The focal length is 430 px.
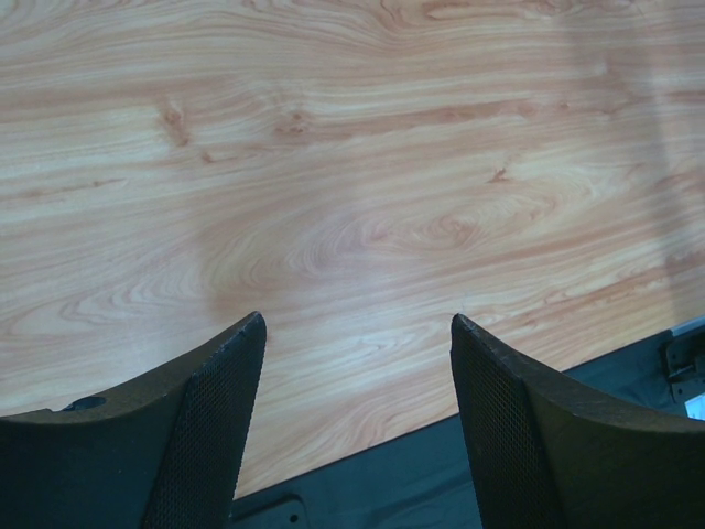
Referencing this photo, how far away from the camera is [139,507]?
0.068 m

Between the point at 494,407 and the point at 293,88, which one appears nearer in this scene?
the point at 494,407

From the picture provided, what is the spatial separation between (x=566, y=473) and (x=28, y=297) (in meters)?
0.333

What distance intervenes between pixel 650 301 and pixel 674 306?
1.58 inches

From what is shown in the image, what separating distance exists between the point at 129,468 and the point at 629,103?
557mm

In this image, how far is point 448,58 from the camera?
38.8 centimetres

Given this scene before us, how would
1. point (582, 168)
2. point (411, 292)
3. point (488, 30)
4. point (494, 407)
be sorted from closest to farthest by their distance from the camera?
1. point (494, 407)
2. point (411, 292)
3. point (488, 30)
4. point (582, 168)

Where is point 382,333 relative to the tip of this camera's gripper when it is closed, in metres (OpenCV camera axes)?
(0.021, 0.035, 0.217)

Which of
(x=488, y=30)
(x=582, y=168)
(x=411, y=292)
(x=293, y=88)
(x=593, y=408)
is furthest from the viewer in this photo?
(x=582, y=168)

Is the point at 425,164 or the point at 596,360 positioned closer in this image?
the point at 425,164

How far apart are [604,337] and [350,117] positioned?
1.127ft

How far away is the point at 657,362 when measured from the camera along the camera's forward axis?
468mm

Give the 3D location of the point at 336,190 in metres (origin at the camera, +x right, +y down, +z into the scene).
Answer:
(-0.019, -0.063, 0.353)

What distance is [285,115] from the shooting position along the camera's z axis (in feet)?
1.112

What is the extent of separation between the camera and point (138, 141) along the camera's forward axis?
0.998 ft

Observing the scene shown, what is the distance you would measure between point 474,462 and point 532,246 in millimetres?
340

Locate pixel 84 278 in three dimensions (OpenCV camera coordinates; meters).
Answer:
(-0.190, 0.007, 0.293)

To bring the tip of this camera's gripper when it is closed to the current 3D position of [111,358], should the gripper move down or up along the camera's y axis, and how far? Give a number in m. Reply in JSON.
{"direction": "down", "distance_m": 0.043}

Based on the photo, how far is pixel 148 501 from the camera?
68 mm

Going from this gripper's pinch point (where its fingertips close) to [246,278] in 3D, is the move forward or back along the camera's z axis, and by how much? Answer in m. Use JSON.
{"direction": "forward", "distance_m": 0.180}

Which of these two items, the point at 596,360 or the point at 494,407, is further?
the point at 596,360

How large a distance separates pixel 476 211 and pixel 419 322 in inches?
4.58

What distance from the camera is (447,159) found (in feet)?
1.271

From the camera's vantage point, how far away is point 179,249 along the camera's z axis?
31.3 cm

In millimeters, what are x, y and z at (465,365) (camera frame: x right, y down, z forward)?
(31, 29, 126)

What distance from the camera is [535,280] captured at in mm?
419

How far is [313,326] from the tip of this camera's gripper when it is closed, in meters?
0.203
